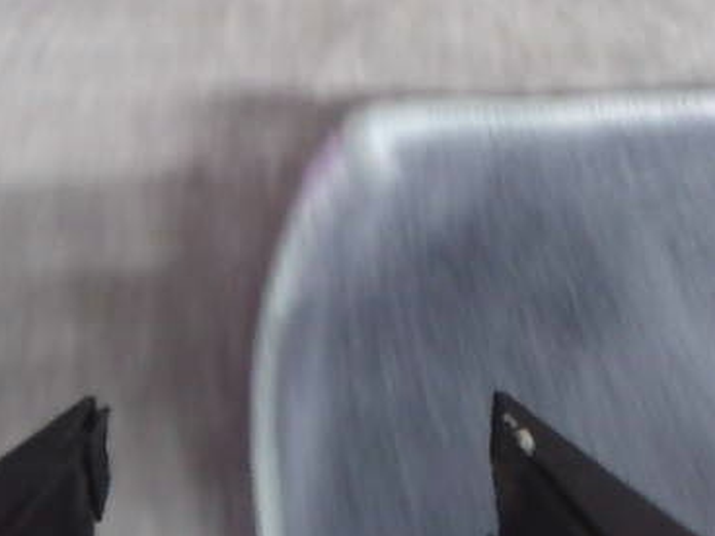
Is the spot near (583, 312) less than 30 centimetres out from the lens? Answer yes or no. Yes.
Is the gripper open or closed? It's open.
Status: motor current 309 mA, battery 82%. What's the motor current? 309 mA.
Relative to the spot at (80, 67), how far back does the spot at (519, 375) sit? Roughly 3.1 centimetres.
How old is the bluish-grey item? I can't tell its age from the photo.
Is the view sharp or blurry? The view is blurry.
